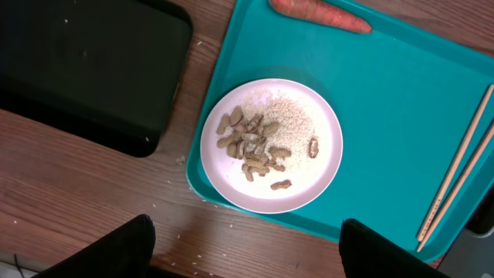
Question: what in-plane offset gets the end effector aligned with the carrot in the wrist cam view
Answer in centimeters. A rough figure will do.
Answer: right by 7 centimetres, then up by 8 centimetres

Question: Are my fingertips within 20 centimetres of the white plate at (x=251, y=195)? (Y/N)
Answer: N

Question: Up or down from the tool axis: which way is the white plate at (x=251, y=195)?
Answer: down

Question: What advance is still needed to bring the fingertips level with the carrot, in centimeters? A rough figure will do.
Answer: 24 centimetres

